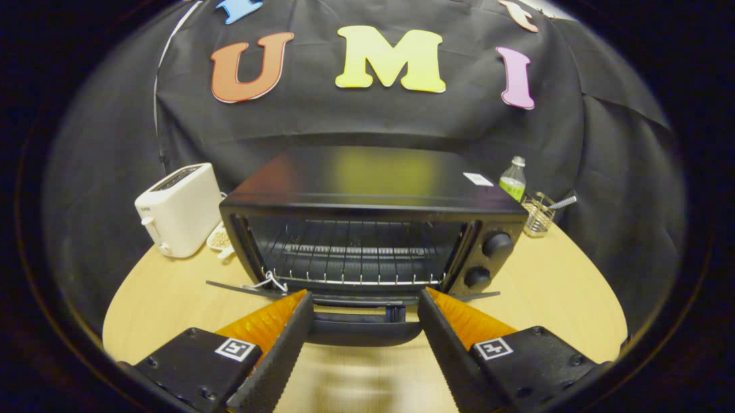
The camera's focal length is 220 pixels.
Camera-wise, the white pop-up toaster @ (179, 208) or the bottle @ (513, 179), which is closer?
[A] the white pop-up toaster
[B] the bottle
[A]
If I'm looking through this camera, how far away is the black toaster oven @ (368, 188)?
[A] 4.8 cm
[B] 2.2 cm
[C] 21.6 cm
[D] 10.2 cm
[C]
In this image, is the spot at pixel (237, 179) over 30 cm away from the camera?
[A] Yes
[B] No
[A]
